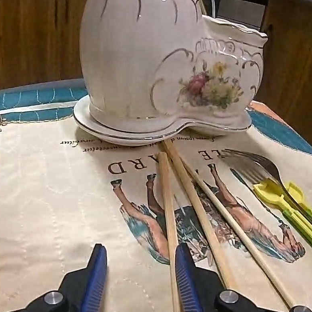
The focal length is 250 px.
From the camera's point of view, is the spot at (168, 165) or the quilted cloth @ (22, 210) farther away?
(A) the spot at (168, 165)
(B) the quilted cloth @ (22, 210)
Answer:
(A) the spot at (168, 165)
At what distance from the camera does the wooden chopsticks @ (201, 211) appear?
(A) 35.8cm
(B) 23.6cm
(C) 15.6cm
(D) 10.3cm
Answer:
(C) 15.6cm
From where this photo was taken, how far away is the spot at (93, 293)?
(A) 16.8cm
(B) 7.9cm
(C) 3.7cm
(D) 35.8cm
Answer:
(B) 7.9cm
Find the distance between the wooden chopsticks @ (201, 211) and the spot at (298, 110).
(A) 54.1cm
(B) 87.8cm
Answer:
(A) 54.1cm
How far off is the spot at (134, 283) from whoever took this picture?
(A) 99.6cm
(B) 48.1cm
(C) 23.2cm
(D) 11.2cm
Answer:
(D) 11.2cm
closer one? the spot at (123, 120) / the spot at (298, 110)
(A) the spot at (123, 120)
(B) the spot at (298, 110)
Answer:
(A) the spot at (123, 120)
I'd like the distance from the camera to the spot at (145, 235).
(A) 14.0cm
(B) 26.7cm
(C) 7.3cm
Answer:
(A) 14.0cm
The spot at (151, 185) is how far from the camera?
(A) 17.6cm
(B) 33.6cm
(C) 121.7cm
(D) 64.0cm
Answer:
(A) 17.6cm
